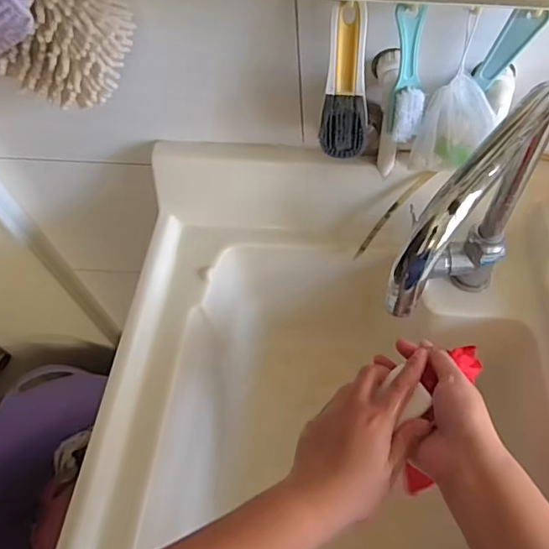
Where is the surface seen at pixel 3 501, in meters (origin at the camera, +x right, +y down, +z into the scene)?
(-0.493, 0.412, 1.099)

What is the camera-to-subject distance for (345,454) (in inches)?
15.96

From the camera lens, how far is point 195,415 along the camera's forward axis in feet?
2.099

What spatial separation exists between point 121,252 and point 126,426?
1.591ft

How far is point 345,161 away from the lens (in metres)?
0.615

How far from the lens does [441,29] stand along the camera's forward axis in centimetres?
44.1

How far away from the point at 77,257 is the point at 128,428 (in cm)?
47.3

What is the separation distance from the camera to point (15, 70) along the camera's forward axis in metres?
0.513

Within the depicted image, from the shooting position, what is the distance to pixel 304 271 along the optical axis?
76.1 centimetres

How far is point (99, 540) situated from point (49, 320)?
803 mm

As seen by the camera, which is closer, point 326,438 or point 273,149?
point 326,438

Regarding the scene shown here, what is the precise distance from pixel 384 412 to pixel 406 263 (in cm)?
16.6

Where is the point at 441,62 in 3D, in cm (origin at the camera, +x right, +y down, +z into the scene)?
(16.9, -21.4, 47.7)

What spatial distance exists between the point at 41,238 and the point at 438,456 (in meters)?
0.742

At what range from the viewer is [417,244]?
294mm

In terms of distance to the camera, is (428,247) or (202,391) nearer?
(428,247)

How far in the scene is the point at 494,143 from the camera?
11.80 inches

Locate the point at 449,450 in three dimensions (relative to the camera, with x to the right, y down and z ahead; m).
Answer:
(0.133, 0.130, 0.390)

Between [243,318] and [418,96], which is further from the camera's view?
[243,318]

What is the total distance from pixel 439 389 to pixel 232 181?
0.368 m

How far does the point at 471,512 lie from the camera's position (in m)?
0.368

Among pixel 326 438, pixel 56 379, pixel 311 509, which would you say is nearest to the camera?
pixel 311 509

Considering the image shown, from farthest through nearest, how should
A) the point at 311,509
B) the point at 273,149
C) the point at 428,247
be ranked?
1. the point at 273,149
2. the point at 311,509
3. the point at 428,247
